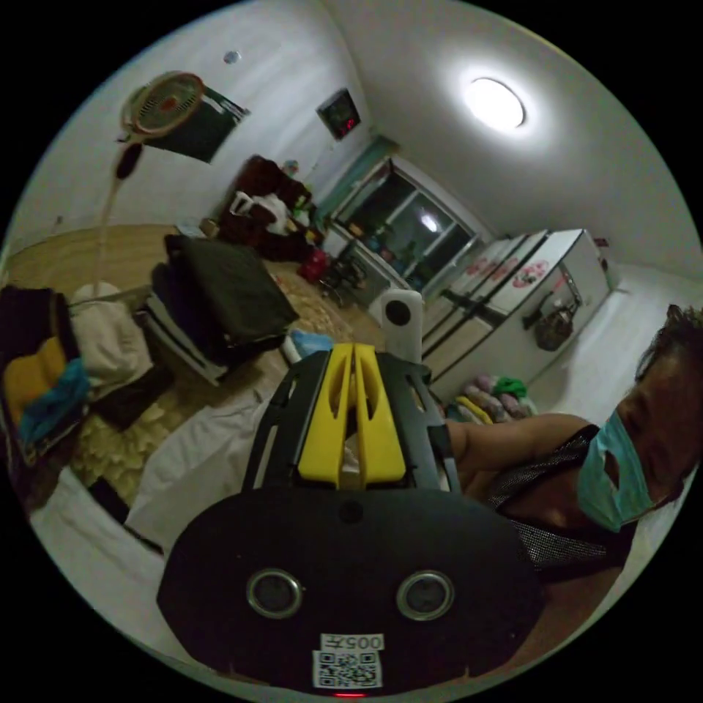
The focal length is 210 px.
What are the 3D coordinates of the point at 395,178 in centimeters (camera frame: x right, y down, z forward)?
(78.4, -343.0, 299.6)

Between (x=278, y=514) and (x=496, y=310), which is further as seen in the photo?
(x=496, y=310)

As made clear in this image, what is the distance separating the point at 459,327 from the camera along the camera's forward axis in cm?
202.3

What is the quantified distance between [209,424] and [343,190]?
13.714 feet

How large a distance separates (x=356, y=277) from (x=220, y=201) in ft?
7.314

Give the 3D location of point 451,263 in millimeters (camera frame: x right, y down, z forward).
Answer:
(1813, -1785, 3383)

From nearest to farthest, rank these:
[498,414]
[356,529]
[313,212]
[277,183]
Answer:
1. [356,529]
2. [498,414]
3. [277,183]
4. [313,212]

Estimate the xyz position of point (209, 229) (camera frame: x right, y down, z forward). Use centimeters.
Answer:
(-165.1, -146.1, 171.4)

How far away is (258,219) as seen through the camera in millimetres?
1895

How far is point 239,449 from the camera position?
1.554ft

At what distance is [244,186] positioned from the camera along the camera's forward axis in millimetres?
1806

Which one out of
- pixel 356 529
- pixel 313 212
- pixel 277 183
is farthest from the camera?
pixel 313 212

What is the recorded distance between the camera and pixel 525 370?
1.506 m

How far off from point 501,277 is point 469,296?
48.3cm

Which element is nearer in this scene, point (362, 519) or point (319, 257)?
point (362, 519)

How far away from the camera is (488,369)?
63.11 inches

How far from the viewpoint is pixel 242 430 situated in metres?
0.523

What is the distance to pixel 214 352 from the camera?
0.487m

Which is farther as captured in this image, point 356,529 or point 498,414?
point 498,414

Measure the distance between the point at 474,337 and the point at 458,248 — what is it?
2633 millimetres

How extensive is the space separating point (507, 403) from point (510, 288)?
1.151m

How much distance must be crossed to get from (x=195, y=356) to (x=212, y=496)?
38.5 centimetres

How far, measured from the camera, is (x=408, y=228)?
3.342 meters
